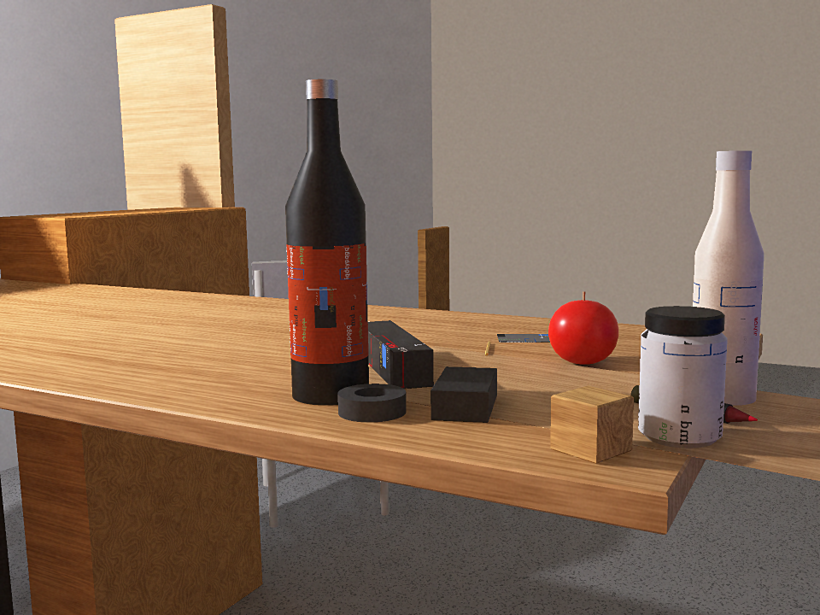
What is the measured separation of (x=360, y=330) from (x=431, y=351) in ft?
0.288

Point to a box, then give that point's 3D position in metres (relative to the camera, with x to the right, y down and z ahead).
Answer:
(399, 356), at (-0.011, 0.049, 0.820)

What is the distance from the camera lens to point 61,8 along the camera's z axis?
3377 mm

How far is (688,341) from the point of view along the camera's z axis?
622mm

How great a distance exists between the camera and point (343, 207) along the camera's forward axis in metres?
0.749

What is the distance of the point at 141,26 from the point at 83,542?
4.389ft

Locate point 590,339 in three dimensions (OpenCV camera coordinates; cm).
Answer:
(19.6, 3.5, 88.8)

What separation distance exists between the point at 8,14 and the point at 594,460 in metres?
3.333

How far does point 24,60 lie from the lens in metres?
3.254

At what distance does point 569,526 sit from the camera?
270.7cm

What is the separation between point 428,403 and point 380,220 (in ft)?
15.631

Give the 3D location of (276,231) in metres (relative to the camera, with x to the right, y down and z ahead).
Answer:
(-0.752, -0.430, 4.604)

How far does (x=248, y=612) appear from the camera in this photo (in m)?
2.197

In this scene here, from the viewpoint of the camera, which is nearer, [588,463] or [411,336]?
[588,463]

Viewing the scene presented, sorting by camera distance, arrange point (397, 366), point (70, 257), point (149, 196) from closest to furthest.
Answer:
point (397, 366) < point (70, 257) < point (149, 196)

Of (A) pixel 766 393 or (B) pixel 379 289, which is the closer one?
(A) pixel 766 393

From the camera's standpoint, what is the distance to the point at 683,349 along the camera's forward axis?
0.622 m

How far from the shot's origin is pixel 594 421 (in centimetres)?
60.4
